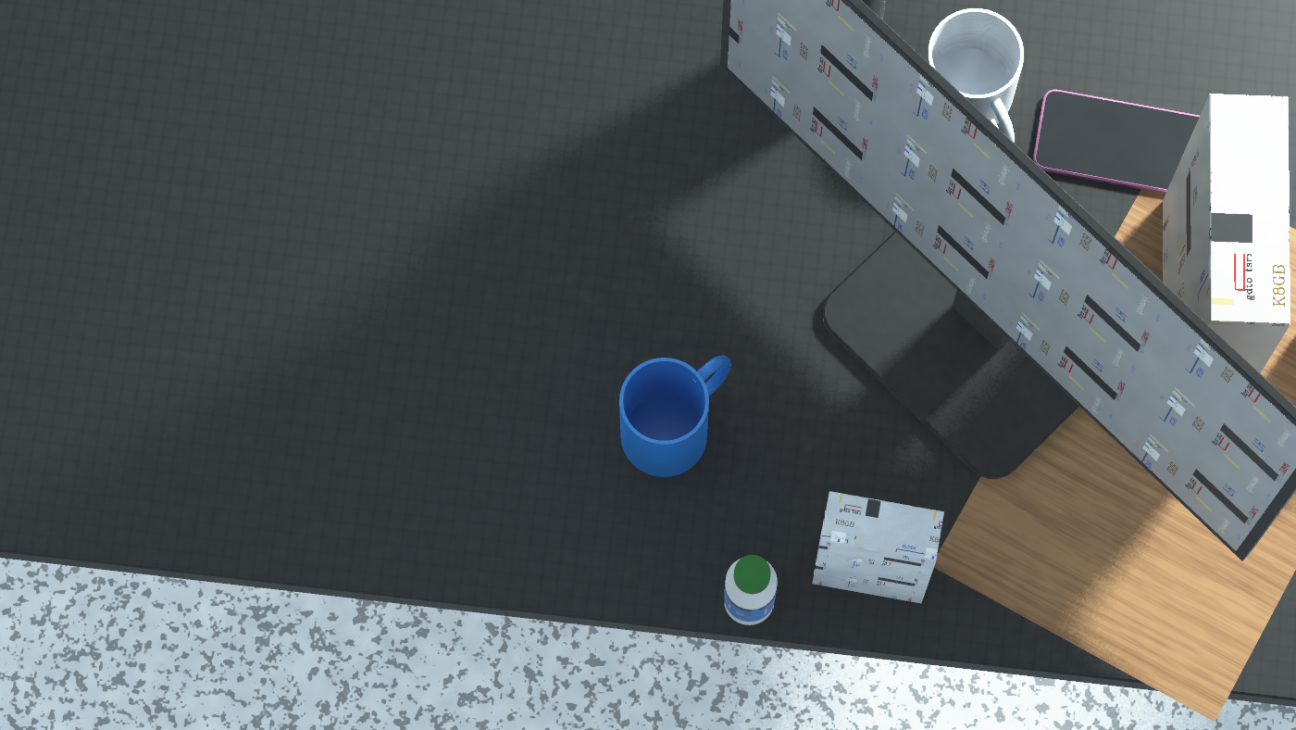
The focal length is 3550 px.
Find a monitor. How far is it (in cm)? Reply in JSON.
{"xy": [1005, 279], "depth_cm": 284.0}
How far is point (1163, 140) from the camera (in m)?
3.10
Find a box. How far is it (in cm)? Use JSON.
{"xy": [1233, 222], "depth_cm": 279.7}
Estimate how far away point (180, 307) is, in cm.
306.5
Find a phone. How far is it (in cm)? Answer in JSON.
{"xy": [1111, 140], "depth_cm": 309.5}
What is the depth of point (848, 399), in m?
3.04
